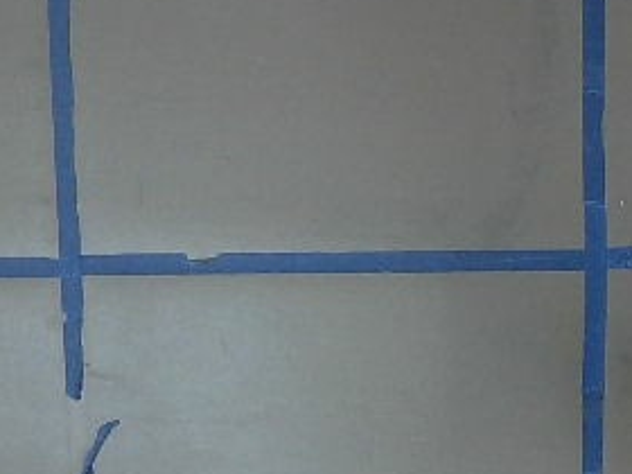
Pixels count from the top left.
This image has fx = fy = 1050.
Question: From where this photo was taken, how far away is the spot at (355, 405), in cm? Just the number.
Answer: 49.7

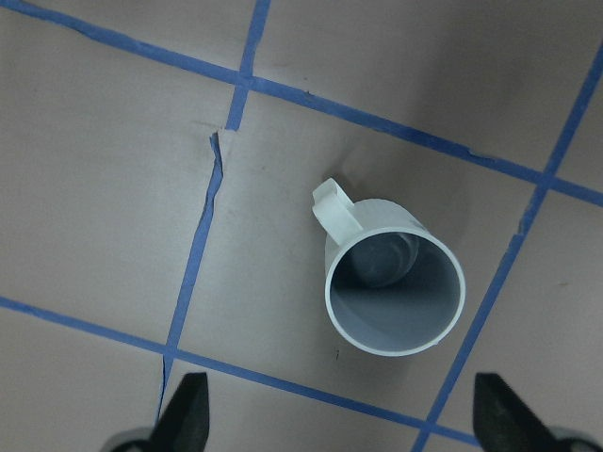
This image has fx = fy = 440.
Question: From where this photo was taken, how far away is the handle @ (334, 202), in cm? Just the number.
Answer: 26.5

